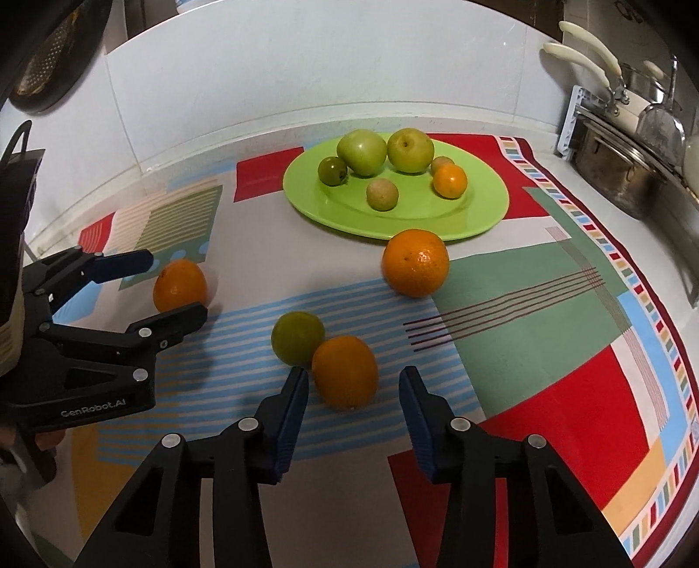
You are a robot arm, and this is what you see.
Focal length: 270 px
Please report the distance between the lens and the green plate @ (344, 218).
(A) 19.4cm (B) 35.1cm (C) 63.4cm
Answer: A
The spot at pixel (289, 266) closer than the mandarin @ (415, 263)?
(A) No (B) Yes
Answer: A
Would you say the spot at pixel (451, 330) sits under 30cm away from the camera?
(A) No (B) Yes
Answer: B
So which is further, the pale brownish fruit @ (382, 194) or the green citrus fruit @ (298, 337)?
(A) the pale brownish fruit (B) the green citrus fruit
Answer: A
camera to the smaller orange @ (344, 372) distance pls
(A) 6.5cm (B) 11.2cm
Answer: B
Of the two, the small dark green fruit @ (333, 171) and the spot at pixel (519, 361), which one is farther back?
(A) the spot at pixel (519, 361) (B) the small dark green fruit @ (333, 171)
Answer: B
